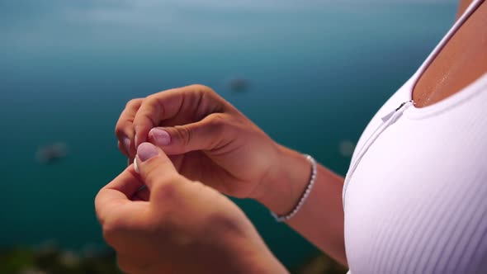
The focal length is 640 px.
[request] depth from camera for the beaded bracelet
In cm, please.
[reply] 52.8
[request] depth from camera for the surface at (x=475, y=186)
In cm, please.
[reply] 35.3
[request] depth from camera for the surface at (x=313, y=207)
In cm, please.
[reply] 52.9
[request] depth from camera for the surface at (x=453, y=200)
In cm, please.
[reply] 35.7
